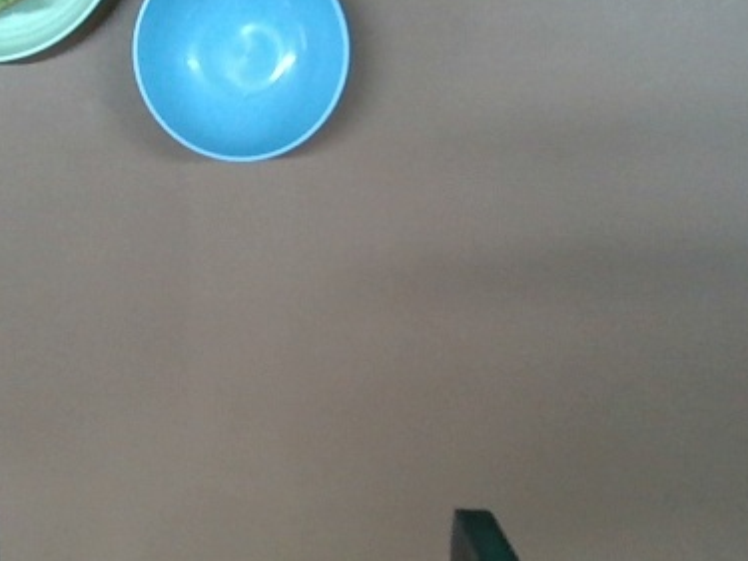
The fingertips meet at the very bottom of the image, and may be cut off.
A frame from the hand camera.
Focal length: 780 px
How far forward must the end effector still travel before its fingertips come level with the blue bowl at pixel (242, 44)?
0.374 m
